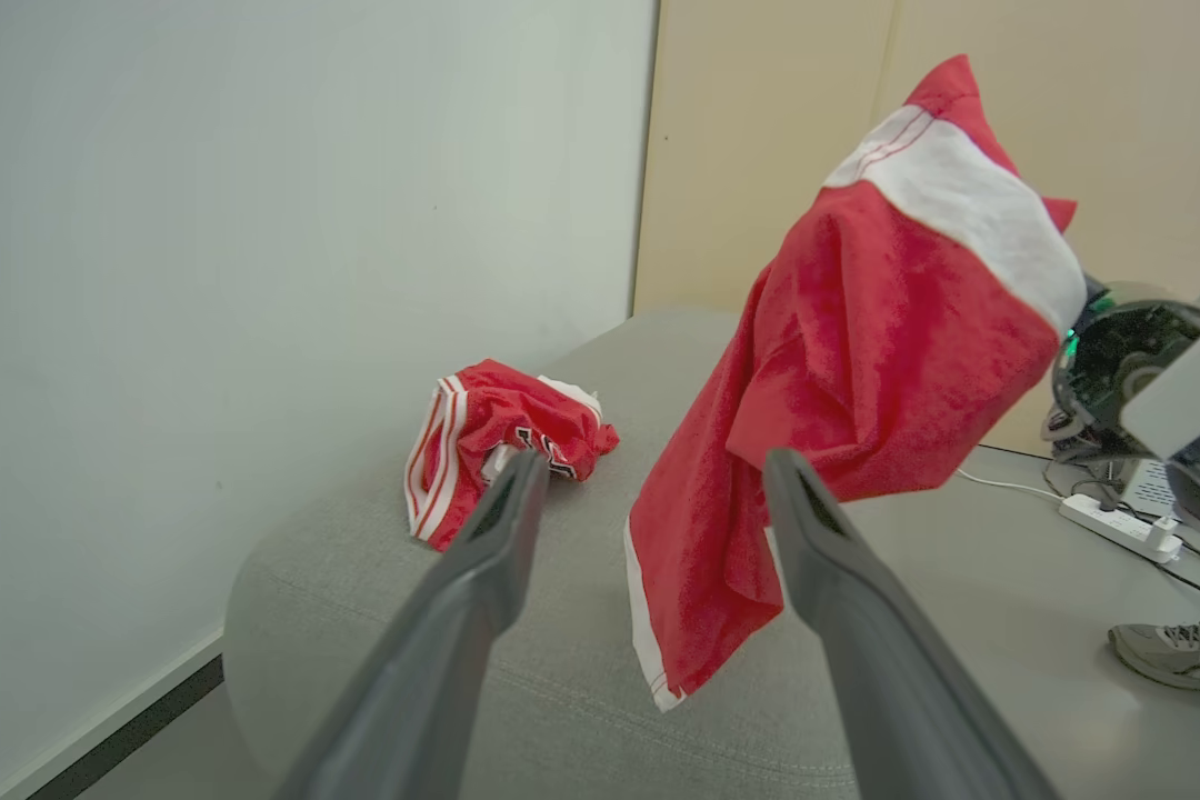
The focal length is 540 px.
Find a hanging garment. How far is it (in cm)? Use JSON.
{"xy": [873, 331], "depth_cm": 16.9}
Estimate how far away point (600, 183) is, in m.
1.275
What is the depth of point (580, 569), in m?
0.413
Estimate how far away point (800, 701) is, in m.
0.346
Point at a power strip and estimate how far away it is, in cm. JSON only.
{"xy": [1120, 523], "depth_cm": 108.5}
